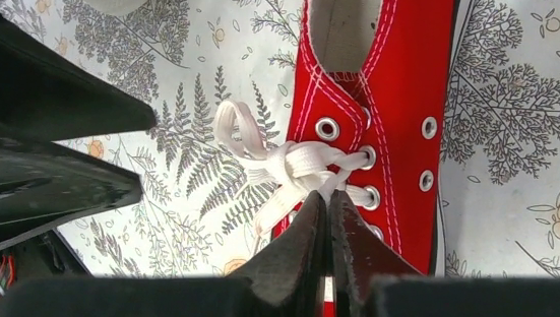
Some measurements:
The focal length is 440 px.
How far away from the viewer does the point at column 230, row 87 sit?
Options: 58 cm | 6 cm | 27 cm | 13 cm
27 cm
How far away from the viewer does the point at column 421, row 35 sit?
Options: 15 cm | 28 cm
15 cm
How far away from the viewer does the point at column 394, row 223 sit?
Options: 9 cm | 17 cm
17 cm
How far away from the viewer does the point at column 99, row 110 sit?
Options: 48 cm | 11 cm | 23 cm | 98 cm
23 cm
